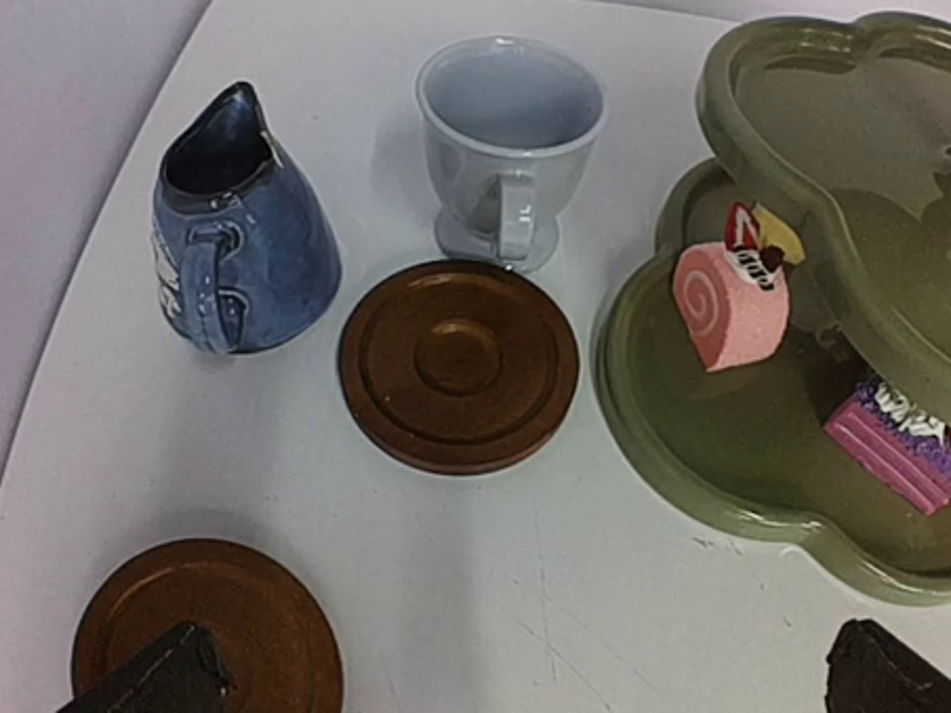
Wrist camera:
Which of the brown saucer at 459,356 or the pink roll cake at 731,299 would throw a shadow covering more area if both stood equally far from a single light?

The brown saucer

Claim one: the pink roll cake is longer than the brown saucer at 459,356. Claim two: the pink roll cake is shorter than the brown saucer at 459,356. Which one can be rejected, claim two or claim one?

Claim one

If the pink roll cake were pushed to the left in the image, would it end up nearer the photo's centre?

Yes

